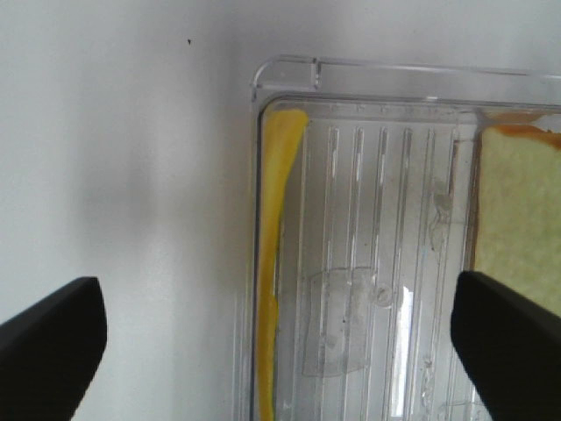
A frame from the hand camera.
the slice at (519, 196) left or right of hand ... right
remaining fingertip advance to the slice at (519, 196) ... 5.6cm
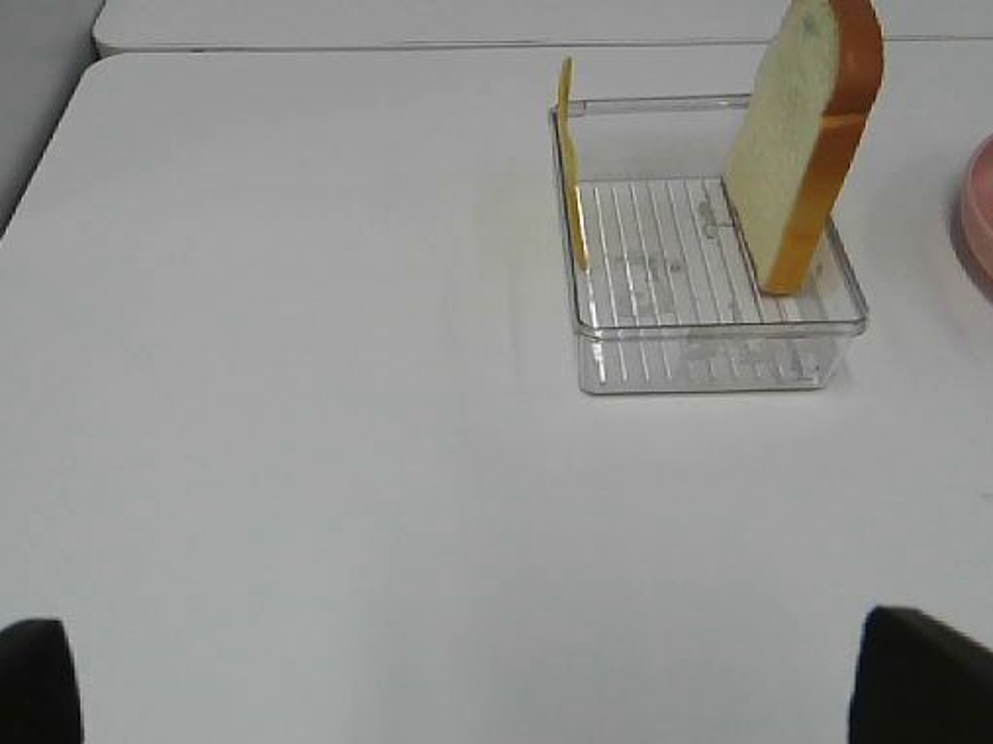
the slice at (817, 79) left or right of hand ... right
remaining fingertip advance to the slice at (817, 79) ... 37.3cm
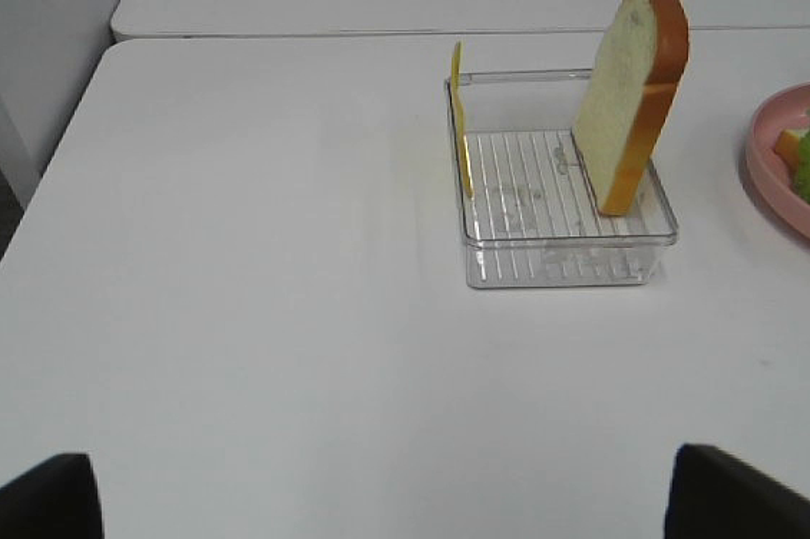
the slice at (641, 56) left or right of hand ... right
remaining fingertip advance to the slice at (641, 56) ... 37.3cm
